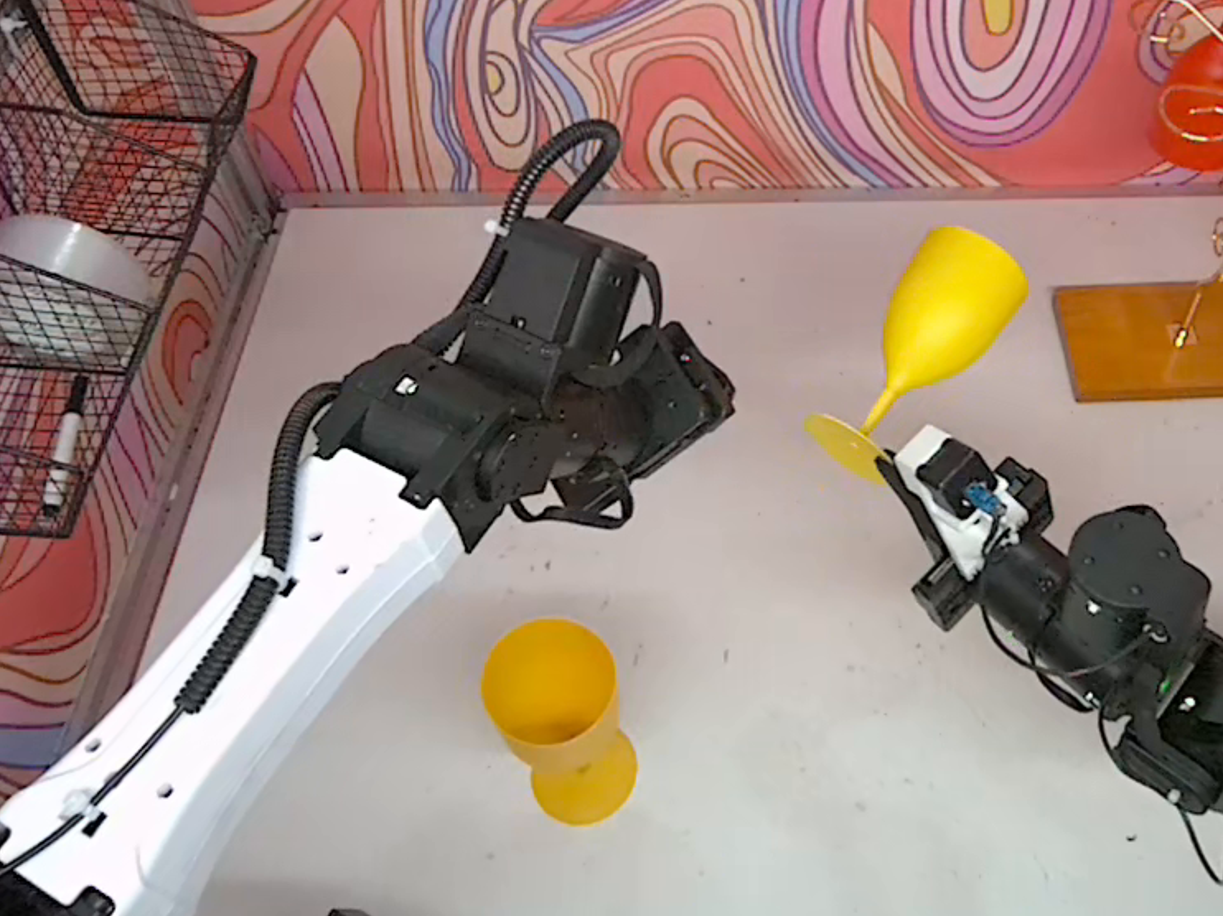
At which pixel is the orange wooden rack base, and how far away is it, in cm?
(1194, 338), 110.5 cm
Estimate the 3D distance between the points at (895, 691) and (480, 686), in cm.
32.2
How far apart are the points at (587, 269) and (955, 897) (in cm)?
52.9
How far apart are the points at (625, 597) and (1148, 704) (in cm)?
44.7
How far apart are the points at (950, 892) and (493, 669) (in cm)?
34.7
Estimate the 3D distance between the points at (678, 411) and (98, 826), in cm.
33.4
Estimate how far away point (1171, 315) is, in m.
1.112
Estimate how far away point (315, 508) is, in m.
0.478
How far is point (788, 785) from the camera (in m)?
0.864
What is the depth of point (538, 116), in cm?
120.4
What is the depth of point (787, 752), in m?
0.875
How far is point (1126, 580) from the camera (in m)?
0.611
